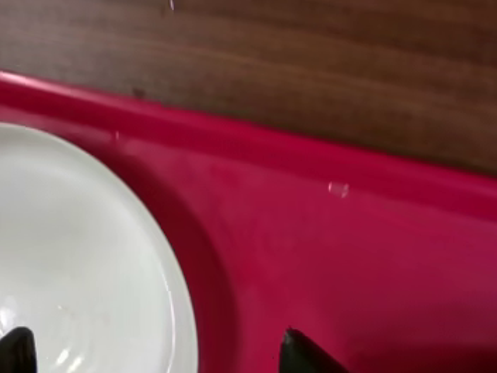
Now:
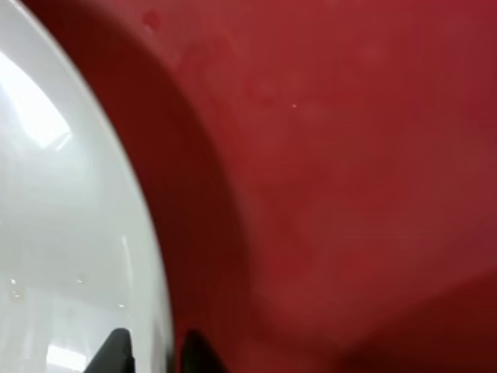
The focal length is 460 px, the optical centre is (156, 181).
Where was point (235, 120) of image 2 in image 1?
[254, 259]
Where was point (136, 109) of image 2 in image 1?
[203, 244]
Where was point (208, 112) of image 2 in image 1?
[241, 252]
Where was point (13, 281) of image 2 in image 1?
[121, 325]
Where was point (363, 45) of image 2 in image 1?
[322, 234]
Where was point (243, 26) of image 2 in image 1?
[264, 214]
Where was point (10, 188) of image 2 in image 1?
[128, 275]
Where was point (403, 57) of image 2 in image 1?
[340, 243]
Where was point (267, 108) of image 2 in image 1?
[271, 255]
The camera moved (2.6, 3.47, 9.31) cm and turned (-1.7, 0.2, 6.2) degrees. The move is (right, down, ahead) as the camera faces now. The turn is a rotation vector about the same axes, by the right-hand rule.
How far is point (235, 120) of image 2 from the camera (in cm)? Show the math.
Same point in image 1: (254, 259)
Lens distortion: small
Corrected for the turn = (254, 259) rotated by (1.7, -0.2, -6.2) degrees = (259, 234)
Disparity in y = 234 − 120 = 114 px
Pixels from centre = 234 − 181 = 53 px
Depth = (focal length × move down − pixels from centre × move ahead) ÷ disparity = (460 × 3.47 − 53 × 9.31) ÷ 114 = (1596.2 − 493.43) ÷ 114 = 1102.77 ÷ 114 = 9.7 cm
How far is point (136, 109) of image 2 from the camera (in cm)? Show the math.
Same point in image 1: (203, 244)
Lens distortion: small
Corrected for the turn = (203, 244) rotated by (1.7, -0.2, -6.2) degrees = (207, 225)
Disparity in y = 225 − 109 = 116 px
Pixels from centre = 225 − 181 = 44 px
Depth = (focal length × move down − pixels from centre × move ahead) ÷ disparity = (460 × 3.47 − 44 × 9.31) ÷ 116 = (1596.2 − 409.64) ÷ 116 = 1186.56 ÷ 116 = 10.2 cm
